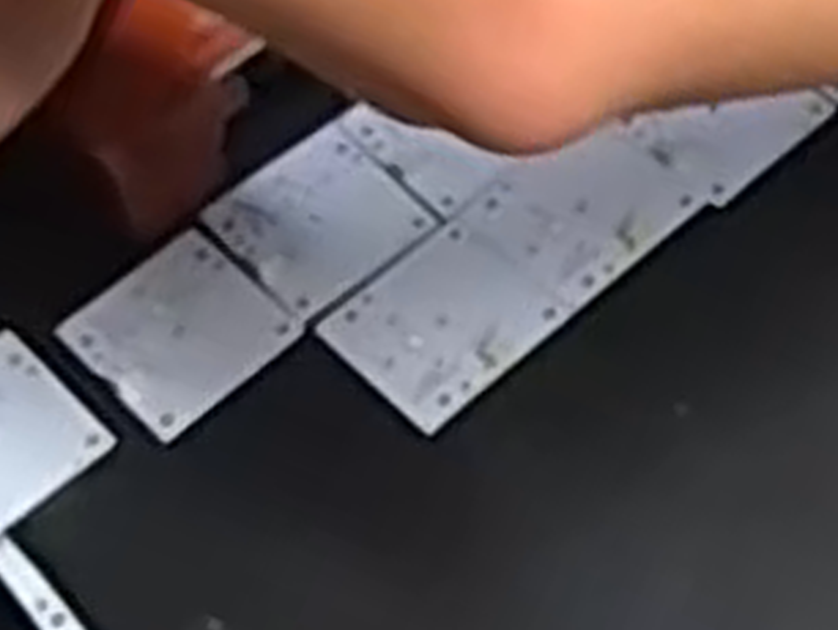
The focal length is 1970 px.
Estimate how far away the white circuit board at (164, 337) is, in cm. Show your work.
Endpoints: (108, 394), (250, 277)
Physical size ~ 4.6 cm
Apparent size = sqrt((250 - 108)**2 + (394 - 277)**2) = 184 px
Distance from the camera = focal length * physical size / apparent size = 1970 * 4.6 / 184 = 49.2 cm
